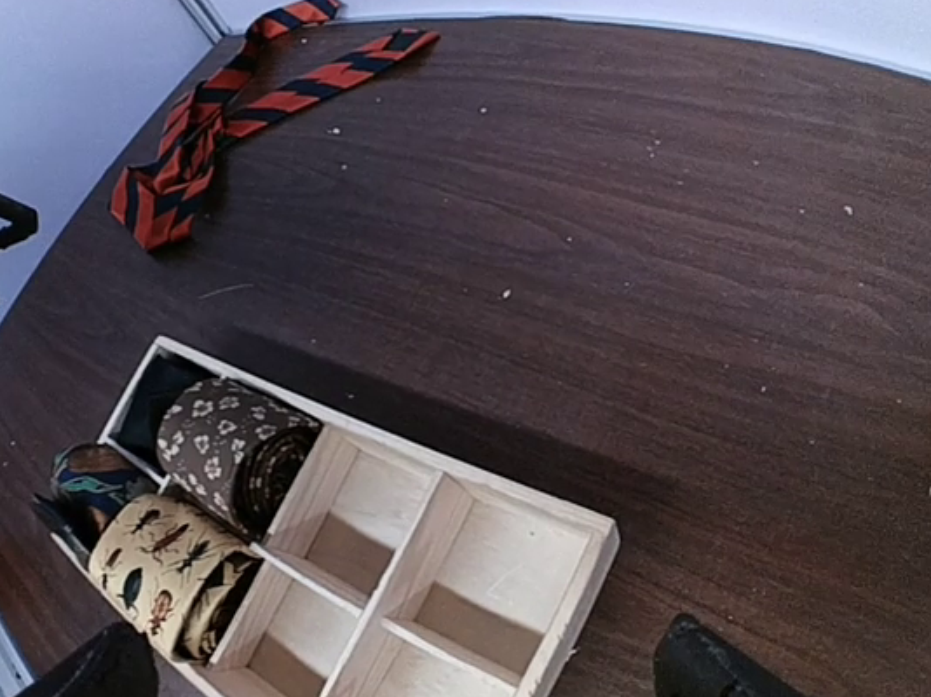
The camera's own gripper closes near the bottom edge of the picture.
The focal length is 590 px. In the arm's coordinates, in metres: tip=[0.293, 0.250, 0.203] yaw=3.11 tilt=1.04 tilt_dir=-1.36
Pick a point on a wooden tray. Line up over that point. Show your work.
Wooden tray: pixel (405, 629)
Where the gripper would land: (542, 669)
Gap right in the picture ≈ -0.064 m
Gap up in the picture ≈ 0.023 m
Picture right, in the arm's axes = (cos(yaw), sin(yaw)) = (cos(3.11), sin(3.11)) = (-1.000, 0.032)
Picture up, in the arm's axes = (-sin(yaw), cos(yaw)) = (-0.032, -1.000)
Move = gap right × picture right + gap up × picture up = -0.064 × (-1.000, 0.032) + 0.023 × (-0.032, -1.000) = (0.063, -0.025) m
New position = tip + move = (0.293, 0.250) + (0.063, -0.025) = (0.356, 0.225) m
Distance to move = √(0.063² + (-0.025)²) = 0.068 m
Lined up to begin with (within 0.02 m)? 0.068 ≥ 0.02, so no
